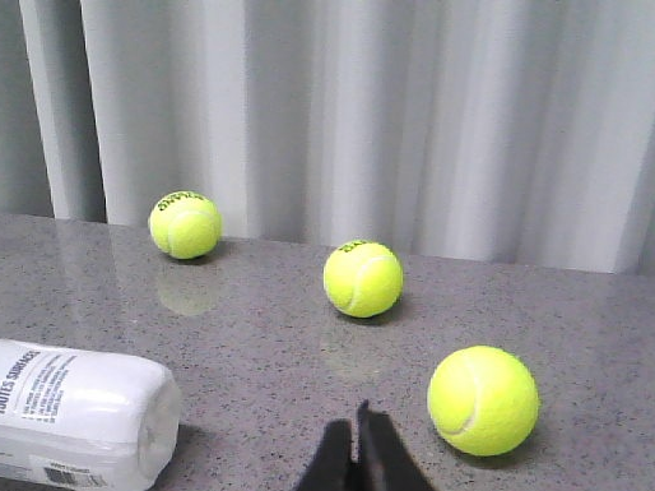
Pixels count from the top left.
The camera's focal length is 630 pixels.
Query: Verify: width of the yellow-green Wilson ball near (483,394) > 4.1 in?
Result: no
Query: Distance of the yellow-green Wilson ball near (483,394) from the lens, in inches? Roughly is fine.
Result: roughly 14 in
